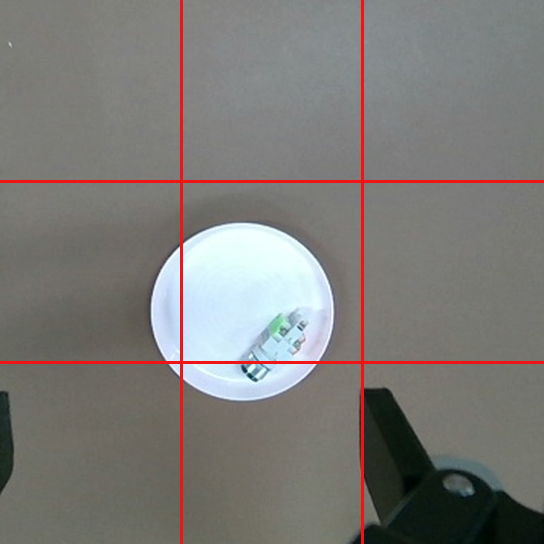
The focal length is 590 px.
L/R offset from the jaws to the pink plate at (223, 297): 1.3 centimetres right
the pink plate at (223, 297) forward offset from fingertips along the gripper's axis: 43.0 centimetres
